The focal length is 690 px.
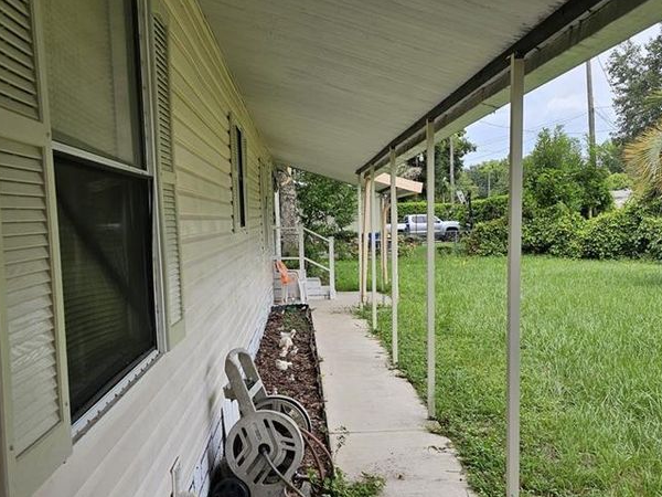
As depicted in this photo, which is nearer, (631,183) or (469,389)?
(469,389)

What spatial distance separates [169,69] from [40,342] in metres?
1.77

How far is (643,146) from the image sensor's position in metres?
11.8

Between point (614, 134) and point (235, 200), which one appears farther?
point (614, 134)

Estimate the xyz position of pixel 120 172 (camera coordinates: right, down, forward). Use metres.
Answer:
(-0.64, -0.23, 2.20)

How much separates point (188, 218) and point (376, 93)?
1508 millimetres

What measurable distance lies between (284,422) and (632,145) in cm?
1073

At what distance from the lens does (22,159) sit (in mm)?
1370

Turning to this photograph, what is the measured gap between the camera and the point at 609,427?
443cm

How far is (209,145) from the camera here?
4309 millimetres

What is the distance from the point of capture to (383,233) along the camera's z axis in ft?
38.1

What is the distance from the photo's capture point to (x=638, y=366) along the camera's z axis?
5.98 m

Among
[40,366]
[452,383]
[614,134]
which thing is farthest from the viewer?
[614,134]

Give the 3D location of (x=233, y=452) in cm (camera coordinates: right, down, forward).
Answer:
(-52, 109, 366)

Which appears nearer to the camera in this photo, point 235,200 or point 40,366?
point 40,366

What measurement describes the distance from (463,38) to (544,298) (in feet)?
27.4

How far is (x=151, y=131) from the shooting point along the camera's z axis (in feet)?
8.24

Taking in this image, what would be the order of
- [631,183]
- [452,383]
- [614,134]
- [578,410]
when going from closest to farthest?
[578,410], [452,383], [631,183], [614,134]

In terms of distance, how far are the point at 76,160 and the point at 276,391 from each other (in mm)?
4319

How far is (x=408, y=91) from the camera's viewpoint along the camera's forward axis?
393cm

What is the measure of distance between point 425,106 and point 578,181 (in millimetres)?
18721

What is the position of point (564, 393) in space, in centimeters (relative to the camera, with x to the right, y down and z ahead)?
(188, 117, 538)

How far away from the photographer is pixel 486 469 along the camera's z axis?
3908 mm
